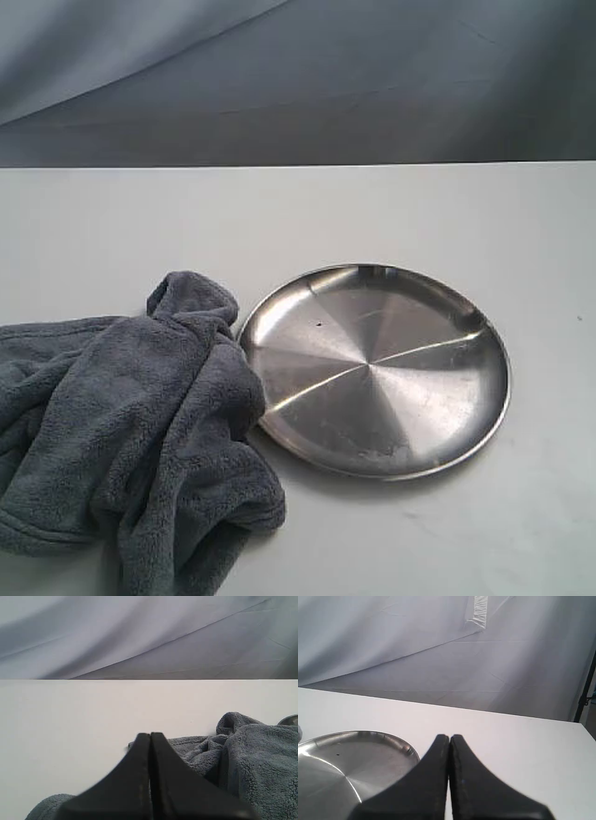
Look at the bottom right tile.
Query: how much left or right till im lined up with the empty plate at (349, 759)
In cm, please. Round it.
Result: left 19
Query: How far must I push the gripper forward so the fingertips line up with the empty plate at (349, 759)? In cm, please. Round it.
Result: 28
